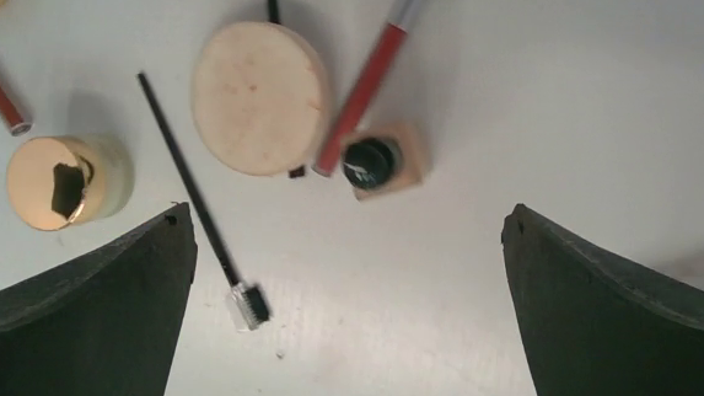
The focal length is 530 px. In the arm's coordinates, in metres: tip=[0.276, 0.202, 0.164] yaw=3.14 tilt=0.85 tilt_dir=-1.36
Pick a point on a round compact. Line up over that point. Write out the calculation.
Round compact: pixel (261, 106)
Where the gripper would land: (388, 182)
Offset right in the picture ~ -0.084 m
Offset up in the picture ~ 0.033 m
Picture right, in the arm's axes = (cos(yaw), sin(yaw)) = (cos(3.14), sin(3.14)) = (-1.000, 0.002)
Picture up, in the arm's axes = (-sin(yaw), cos(yaw)) = (-0.002, -1.000)
Move = offset right * picture right + offset up * picture up = -0.084 * (-1.000, 0.002) + 0.033 * (-0.002, -1.000) = (0.084, -0.033) m
Target = tip + move = (0.276, 0.202) + (0.084, -0.033) = (0.360, 0.169) m
Length of the move = sqrt(0.084**2 + (-0.033)**2) = 0.090 m
Lined up to begin with (within 0.02 m)? 0.090 >= 0.02, so no
